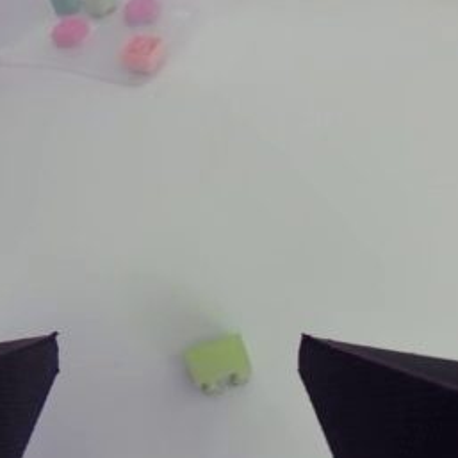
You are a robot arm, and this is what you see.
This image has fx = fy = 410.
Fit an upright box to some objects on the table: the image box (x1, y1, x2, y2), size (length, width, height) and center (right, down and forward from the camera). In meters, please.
light green toy block: [185, 335, 253, 396], [0.031, 0.024, 0.033], [-0.003, 0.077, 0.214] m

